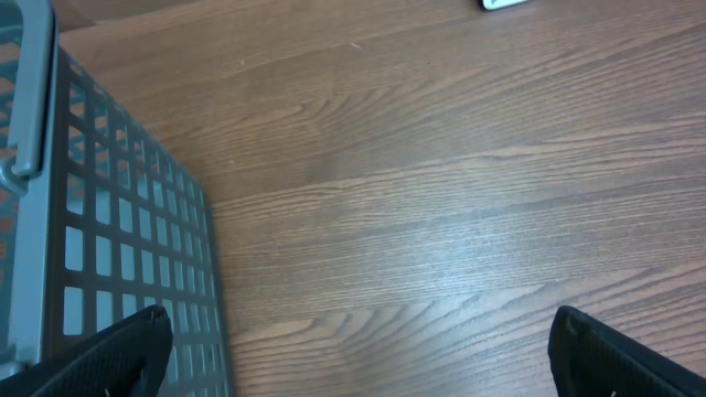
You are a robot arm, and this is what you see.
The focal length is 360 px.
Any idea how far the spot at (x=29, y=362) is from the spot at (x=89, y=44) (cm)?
64.1
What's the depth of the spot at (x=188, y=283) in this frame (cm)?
32.9
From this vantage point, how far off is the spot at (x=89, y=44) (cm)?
60.4
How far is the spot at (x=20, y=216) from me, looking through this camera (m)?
0.175
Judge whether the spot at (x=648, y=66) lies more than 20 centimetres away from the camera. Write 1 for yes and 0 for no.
1
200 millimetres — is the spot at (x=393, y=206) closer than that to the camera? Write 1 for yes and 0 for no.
0
